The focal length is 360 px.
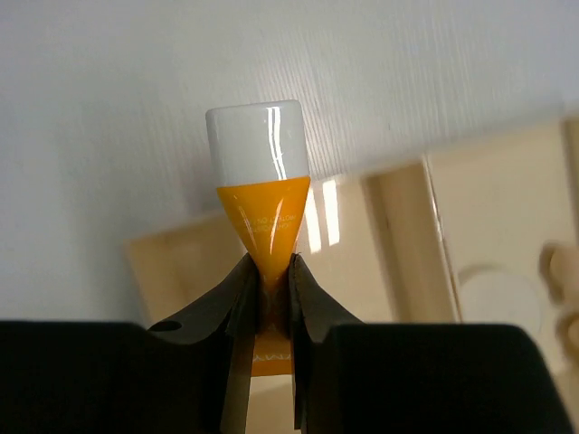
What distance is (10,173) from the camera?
229mm

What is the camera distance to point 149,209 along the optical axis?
0.799ft

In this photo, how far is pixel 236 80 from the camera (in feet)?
0.795

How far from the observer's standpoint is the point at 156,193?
24.3 centimetres

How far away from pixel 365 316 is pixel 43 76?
0.275 m

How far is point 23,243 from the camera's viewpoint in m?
0.234

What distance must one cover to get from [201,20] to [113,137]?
0.322 ft

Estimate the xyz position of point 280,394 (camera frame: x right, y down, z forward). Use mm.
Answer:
(-7, 129, 263)

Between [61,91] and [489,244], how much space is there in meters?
0.329

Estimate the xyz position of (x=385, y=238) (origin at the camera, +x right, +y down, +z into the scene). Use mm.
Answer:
(72, 12, 265)

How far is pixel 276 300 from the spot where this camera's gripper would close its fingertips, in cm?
3.2

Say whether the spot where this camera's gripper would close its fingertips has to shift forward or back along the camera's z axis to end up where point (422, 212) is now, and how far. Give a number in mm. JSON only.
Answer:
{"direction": "forward", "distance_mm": 60}

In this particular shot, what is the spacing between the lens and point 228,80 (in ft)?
0.793

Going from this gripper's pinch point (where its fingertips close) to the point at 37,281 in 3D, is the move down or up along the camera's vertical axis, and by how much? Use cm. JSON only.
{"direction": "down", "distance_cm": 2.4}

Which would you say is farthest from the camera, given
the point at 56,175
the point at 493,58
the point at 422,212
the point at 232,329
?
the point at 493,58

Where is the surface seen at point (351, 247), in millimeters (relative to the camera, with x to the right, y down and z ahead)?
(46, 19, 262)

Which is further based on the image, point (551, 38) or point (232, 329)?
point (551, 38)

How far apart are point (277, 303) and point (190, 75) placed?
184 mm

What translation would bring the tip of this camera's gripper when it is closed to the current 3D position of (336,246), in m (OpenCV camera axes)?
(0.040, 0.001, 0.111)

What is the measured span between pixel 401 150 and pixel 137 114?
0.188m

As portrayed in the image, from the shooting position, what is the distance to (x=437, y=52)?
0.260 meters

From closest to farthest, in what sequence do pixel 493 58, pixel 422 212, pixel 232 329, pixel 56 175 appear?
pixel 232 329 < pixel 422 212 < pixel 56 175 < pixel 493 58

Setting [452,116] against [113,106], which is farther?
[452,116]

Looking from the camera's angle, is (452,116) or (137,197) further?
(452,116)

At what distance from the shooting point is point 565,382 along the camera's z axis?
30.1cm

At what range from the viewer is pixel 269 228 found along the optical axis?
116 millimetres

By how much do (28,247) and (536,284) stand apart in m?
0.387
